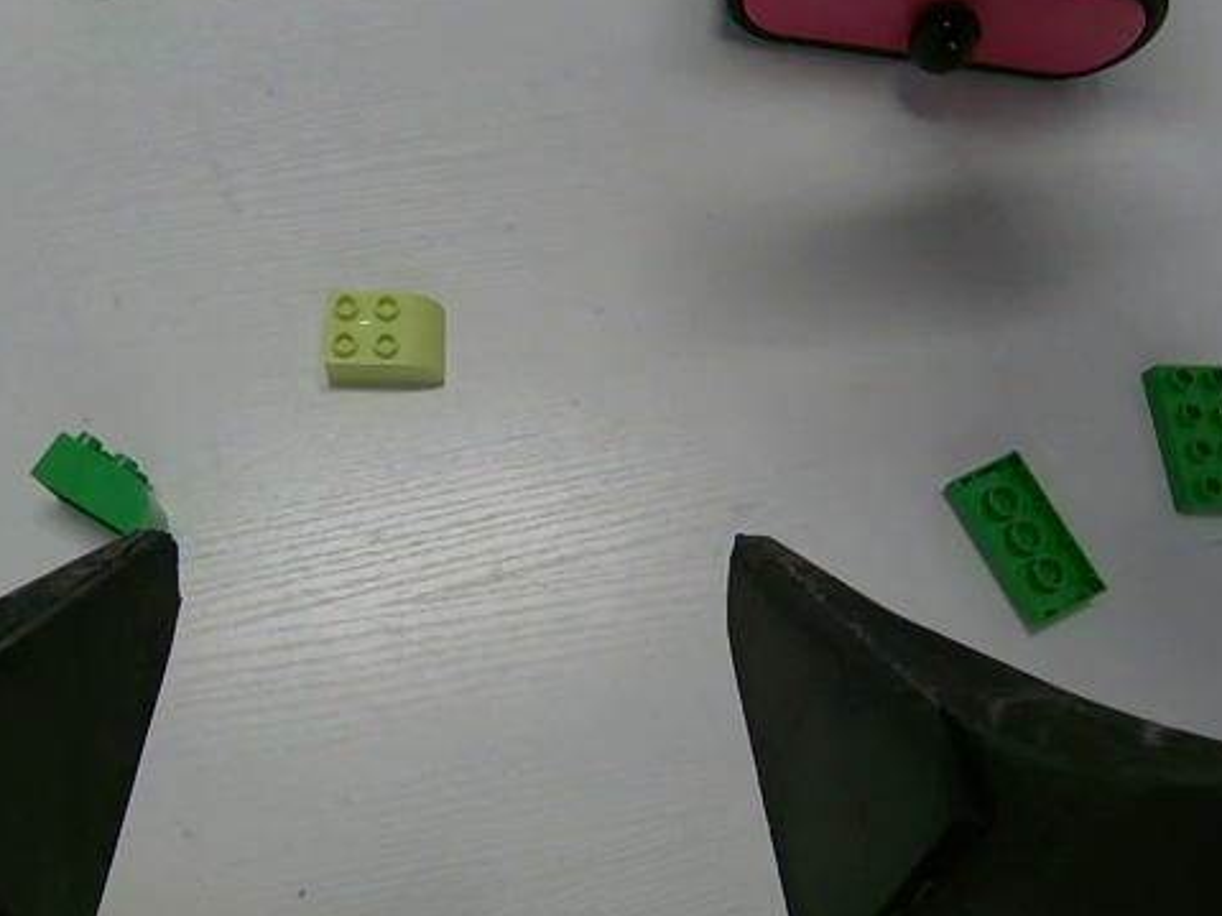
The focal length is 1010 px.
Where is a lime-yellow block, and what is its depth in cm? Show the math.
Position in the image: (386, 338)
Opposite edges: (325, 339), (445, 339)
Size in the image = 445 - 325 = 120 px
Actual size: about 4.8 cm
Depth = focal length * actual size / size in the image = 1010 * 4.8 / 120 = 40.4 cm
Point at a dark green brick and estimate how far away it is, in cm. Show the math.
Position in the image: (1031, 554)
Opposite edges: (980, 471), (1068, 611)
Size in the image = sqrt((1068 - 980)^2 + (611 - 471)^2) = 165 px
Actual size: about 6.3 cm
Depth = focal length * actual size / size in the image = 1010 * 6.3 / 165 = 38.6 cm
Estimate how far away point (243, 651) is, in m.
0.369
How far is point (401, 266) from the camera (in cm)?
42.6
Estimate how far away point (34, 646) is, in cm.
10.4
